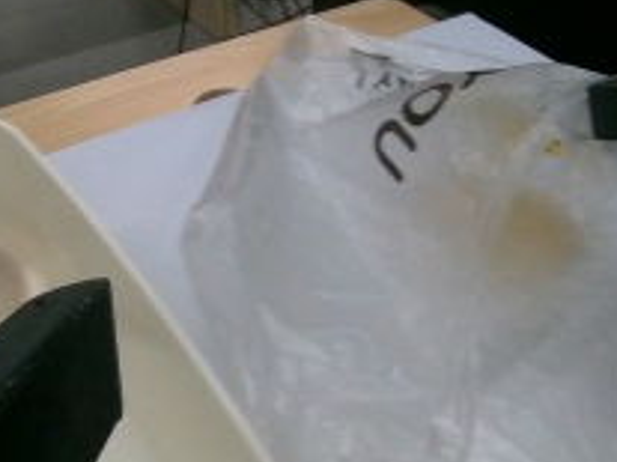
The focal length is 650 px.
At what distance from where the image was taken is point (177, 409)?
22.7 centimetres

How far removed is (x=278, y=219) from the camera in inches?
14.12

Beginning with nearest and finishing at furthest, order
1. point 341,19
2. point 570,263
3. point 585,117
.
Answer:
1. point 585,117
2. point 570,263
3. point 341,19

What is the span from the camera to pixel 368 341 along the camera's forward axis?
318 mm

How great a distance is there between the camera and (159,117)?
1.469ft

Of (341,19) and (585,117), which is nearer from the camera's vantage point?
(585,117)

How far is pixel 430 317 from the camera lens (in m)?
0.322

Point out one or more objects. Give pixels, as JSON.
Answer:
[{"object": "bag", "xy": [421, 242]}]

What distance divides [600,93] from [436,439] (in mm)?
161

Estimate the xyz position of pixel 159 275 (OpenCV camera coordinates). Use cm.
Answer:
(-7.9, 2.4, 34.4)

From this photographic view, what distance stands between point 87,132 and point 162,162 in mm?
85

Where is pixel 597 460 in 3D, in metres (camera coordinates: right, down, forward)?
(0.129, 0.103, 0.282)

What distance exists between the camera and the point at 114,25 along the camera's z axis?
1.769 metres

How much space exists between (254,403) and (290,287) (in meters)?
0.068

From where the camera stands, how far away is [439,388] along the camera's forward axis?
0.303m

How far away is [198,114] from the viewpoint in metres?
0.452

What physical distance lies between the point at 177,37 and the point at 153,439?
63.78 inches

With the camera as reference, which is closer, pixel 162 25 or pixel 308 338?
pixel 308 338
